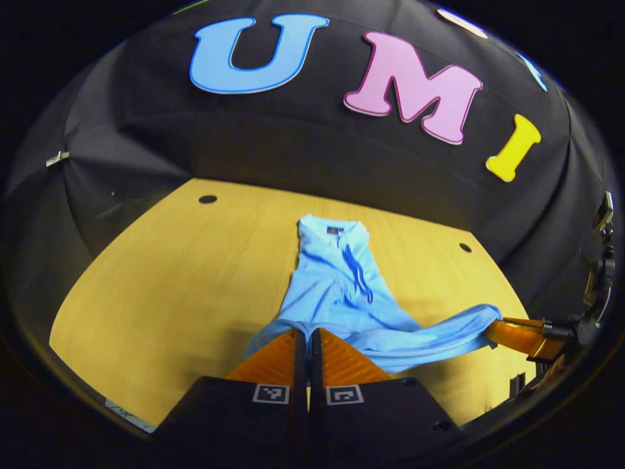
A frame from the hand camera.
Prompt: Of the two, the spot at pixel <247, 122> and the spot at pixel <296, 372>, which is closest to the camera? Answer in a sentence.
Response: Between the spot at pixel <296, 372> and the spot at pixel <247, 122>, the nearer to the camera turns out to be the spot at pixel <296, 372>.

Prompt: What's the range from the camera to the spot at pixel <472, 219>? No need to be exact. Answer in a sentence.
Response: Measured from the camera, the spot at pixel <472, 219> is 0.61 meters away.

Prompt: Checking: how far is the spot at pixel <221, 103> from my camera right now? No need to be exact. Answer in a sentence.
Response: From where the picture was taken, the spot at pixel <221, 103> is about 0.38 meters away.

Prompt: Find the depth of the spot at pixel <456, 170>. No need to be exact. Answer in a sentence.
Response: Along the camera's viewing axis, the spot at pixel <456, 170> is 0.48 meters out.

